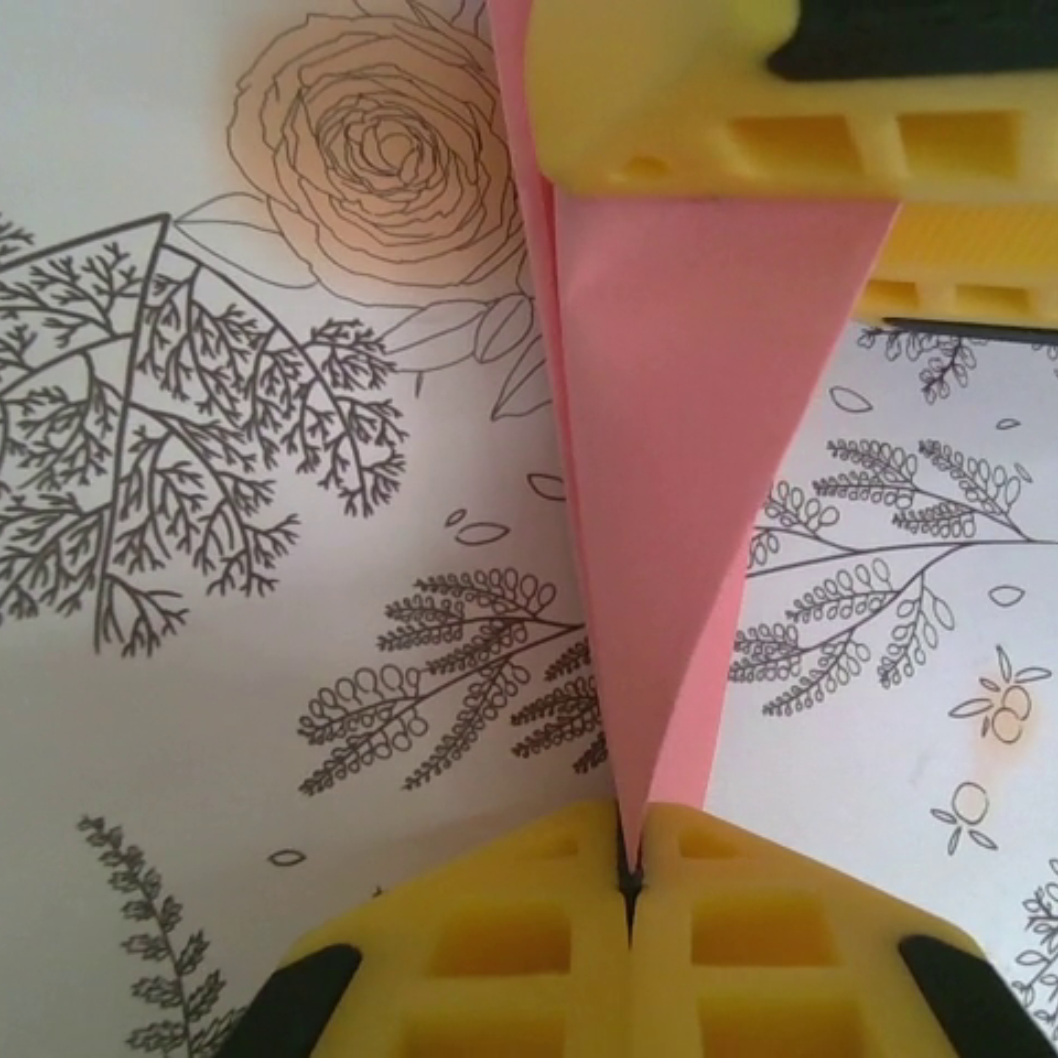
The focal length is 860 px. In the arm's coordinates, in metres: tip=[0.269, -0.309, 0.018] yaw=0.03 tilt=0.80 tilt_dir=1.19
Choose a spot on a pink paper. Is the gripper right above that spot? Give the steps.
Pink paper: pixel (673, 441)
Spot straight below the gripper: (615, 841)
Offset right in the picture ≈ -0.002 m
Offset up in the picture ≈ 0.040 m
Picture right, in the arm's axes = (cos(yaw), sin(yaw)) = (cos(0.03), sin(0.03)) = (1.000, 0.030)
Picture up, in the arm's axes = (-sin(yaw), cos(yaw)) = (-0.030, 1.000)
Move = offset right × picture right + offset up × picture up = -0.002 × (1.000, 0.030) + 0.040 × (-0.030, 1.000) = (-0.003, 0.040) m
New position = tip + move = (0.269, -0.309) + (-0.003, 0.040) = (0.266, -0.269) m
Distance to move = √((-0.003)² + 0.040²) = 0.040 m
Lined up (within 0.02 m)? 0.040 ≥ 0.02, so no
